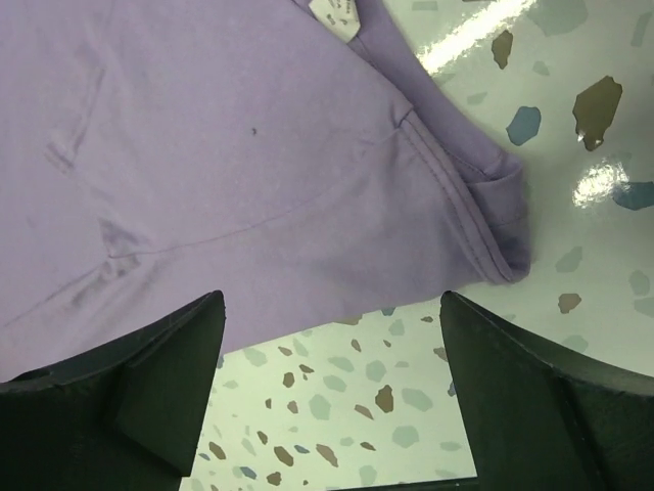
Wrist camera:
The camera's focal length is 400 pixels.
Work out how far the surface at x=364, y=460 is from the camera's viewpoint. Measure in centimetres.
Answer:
It's about 26.9 cm away.
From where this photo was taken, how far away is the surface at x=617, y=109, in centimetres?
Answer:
The depth is 15.0 cm.
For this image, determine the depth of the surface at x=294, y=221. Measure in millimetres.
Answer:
Estimated at 226 mm.
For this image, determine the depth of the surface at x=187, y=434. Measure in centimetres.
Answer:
Approximately 11.0 cm.
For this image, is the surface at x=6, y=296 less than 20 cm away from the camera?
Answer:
No.
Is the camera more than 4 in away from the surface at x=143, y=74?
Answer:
Yes.
